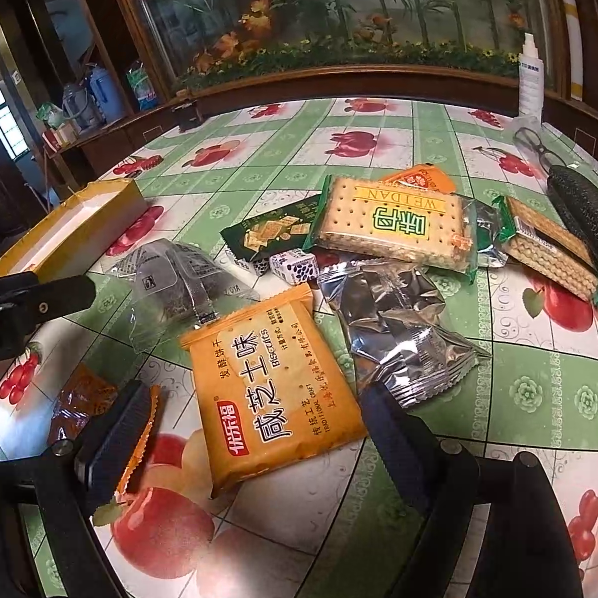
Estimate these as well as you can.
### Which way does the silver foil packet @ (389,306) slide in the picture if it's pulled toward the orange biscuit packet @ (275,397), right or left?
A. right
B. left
B.

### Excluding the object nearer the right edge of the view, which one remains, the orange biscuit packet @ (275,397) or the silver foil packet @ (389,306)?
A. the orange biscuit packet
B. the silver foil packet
A.

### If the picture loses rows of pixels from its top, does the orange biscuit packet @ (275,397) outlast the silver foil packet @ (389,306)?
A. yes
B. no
A.

